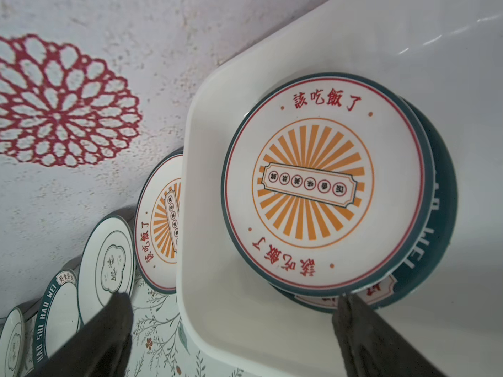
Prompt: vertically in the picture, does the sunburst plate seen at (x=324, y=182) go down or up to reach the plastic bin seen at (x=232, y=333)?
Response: down

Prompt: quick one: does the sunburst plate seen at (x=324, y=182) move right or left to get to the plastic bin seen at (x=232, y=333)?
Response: left

